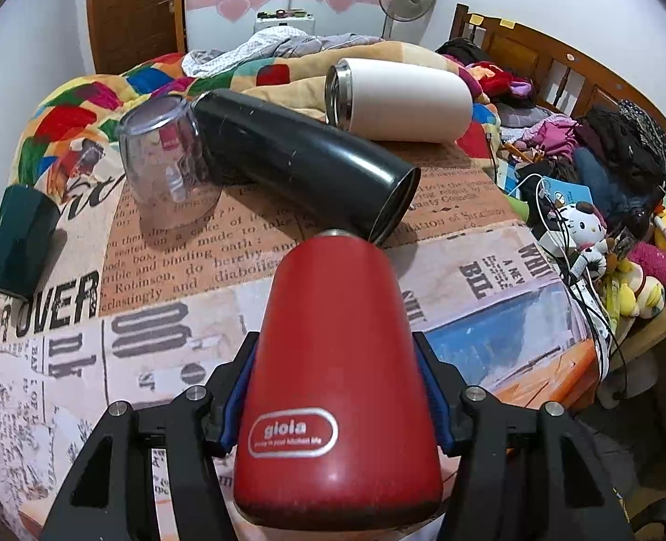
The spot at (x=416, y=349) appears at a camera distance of 4.0 inches.
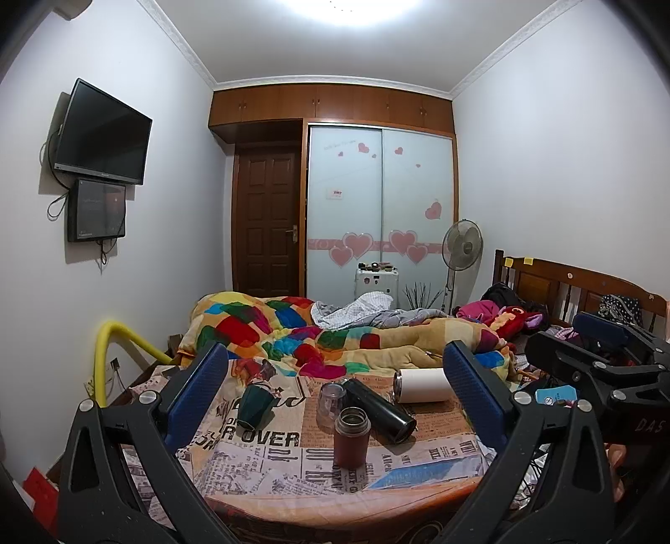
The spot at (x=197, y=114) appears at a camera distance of 73.7 inches.
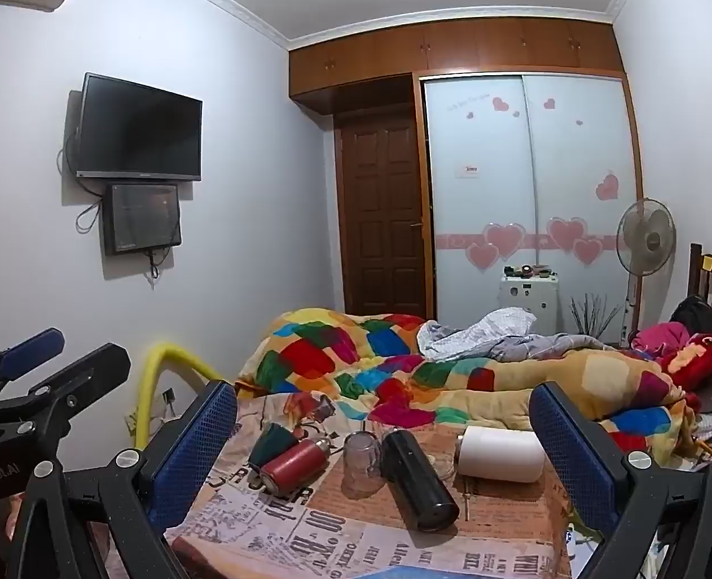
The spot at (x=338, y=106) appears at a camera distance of 113.1 inches.
